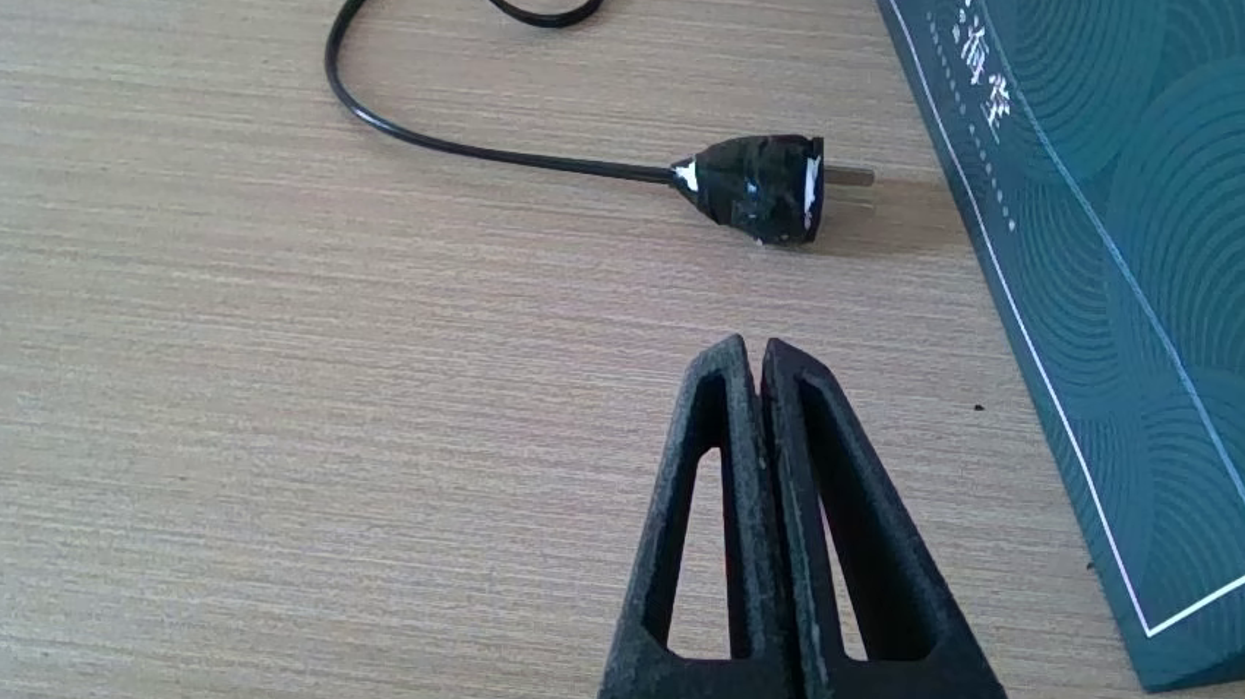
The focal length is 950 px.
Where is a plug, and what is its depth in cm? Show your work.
Pixel: (754, 177)
Edges: (772, 135), (772, 243)
Span in pixels = 243 − 135 = 108 px
Actual span ≈ 2.9 cm
Depth = focal length × actual span ÷ span in pixels = 950 × 2.9 ÷ 108 = 25.5 cm
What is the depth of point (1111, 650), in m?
0.22
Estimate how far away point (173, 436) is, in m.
0.24
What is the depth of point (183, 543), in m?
0.23
